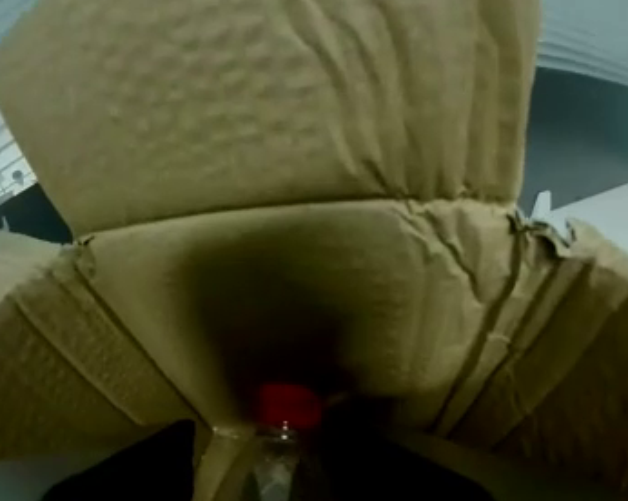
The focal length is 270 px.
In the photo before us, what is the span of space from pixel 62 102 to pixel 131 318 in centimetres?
10.5

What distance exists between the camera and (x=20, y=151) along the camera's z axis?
7.4 centimetres

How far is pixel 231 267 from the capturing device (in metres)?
0.097

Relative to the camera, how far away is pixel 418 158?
70 mm

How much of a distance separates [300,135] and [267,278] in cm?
5.0

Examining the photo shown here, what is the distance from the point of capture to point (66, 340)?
9.2cm

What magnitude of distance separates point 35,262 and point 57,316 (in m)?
0.032

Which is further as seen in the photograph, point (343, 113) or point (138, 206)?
point (138, 206)

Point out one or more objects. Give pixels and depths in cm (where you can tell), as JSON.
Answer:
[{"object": "red cap", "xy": [291, 409]}, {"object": "open cardboard box", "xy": [276, 106], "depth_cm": 6.6}]

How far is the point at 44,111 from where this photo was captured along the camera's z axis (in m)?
0.065

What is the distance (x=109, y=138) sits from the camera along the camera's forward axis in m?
0.073

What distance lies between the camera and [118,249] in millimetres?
100

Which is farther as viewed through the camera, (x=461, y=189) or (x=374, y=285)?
(x=374, y=285)

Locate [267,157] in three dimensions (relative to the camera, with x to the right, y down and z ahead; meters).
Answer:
(-0.012, -0.026, 0.074)

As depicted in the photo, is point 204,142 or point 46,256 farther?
point 46,256

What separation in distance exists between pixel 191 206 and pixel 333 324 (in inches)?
2.69

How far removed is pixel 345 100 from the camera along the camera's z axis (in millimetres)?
64

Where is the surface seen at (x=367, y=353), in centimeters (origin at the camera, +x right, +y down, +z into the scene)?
(2.3, 4.2, 11.1)
